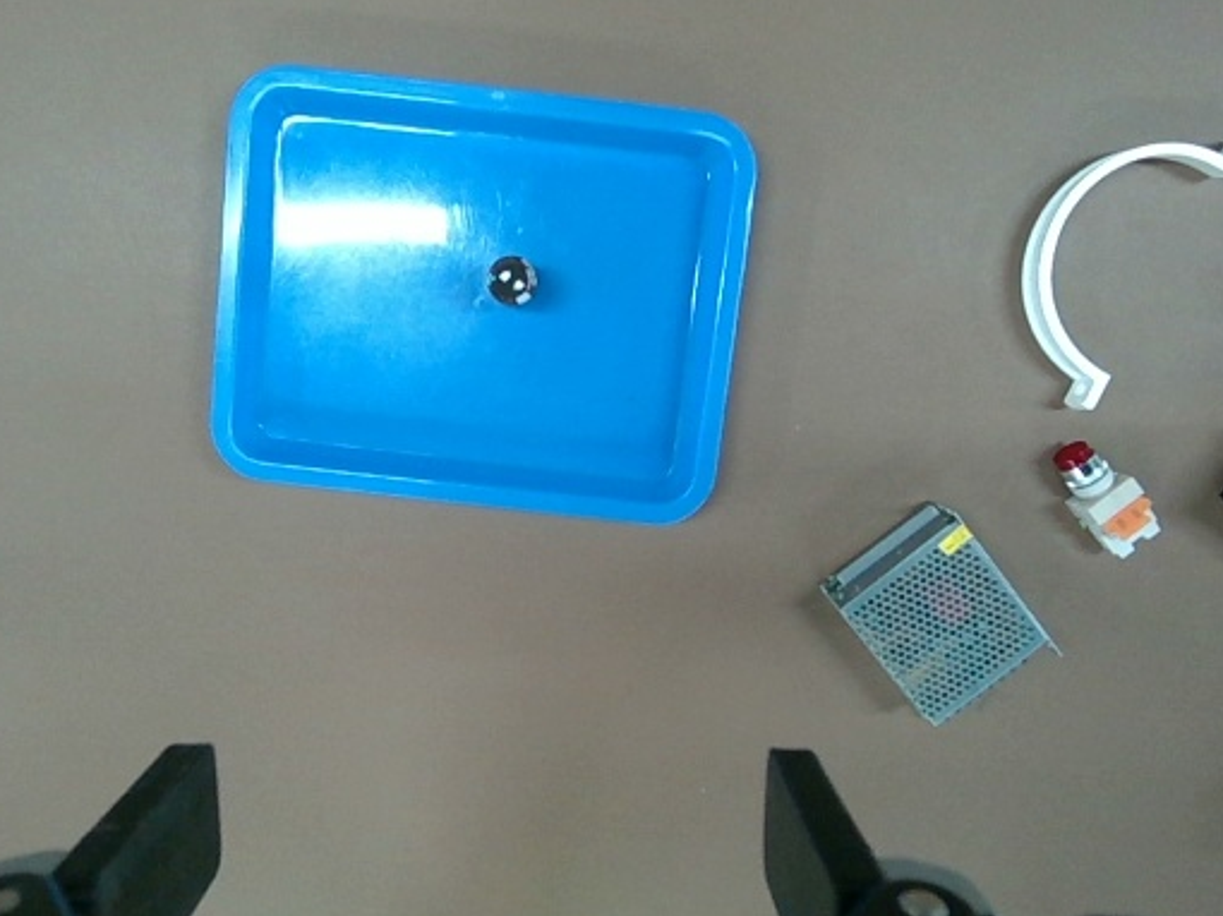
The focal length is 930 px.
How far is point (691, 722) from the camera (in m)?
0.672
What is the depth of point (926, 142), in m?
0.613
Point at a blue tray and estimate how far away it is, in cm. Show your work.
Location: (375, 368)
Opposite edges: (221, 267), (734, 323)
Size in the image = sqrt((734 - 221)^2 + (323 - 267)^2) = 516 px
True size ≈ 33.2 cm
Depth = focal length * true size / size in the image = 930 * 33.2 / 516 = 59.8 cm
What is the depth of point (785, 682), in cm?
66.8
